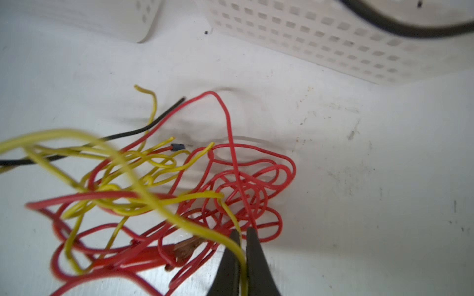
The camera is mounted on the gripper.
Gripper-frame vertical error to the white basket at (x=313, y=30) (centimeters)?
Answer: Up 10.1 centimeters.
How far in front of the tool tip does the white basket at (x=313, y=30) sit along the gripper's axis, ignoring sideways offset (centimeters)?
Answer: 7.3 centimeters.
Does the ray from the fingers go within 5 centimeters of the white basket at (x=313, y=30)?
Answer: No.
